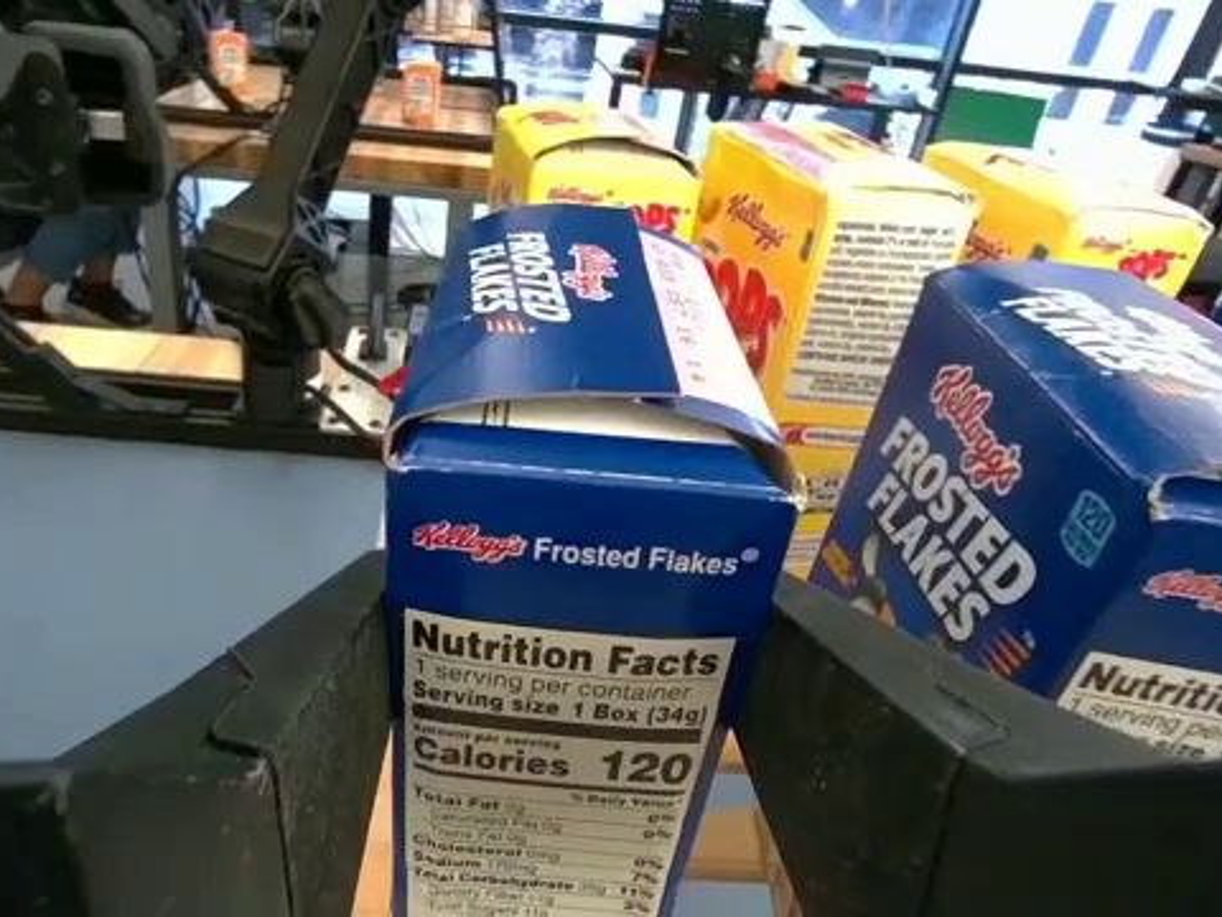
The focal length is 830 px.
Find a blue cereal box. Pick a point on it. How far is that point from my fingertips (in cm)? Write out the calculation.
Where the fingertips would meet: at (577, 594), depth ≈ 10.9 cm
Blue cereal box: at (594, 508), depth ≈ 7.8 cm
Ahead = object depth - fingertip depth = 7.8 - 10.9 = -3.1 cm
Right of the fingertips ≈ -0.1 cm
Down from the fingertips ≈ -1.3 cm
Distance = √(ahead² + right² + down²) = √((-3.1)² + (-0.1)² + (-1.3)²) = 3.4 cm
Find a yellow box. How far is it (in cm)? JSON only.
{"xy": [1052, 217], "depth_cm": 21.2}
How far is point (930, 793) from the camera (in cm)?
6.1
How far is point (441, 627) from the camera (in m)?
0.09
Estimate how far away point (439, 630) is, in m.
0.09
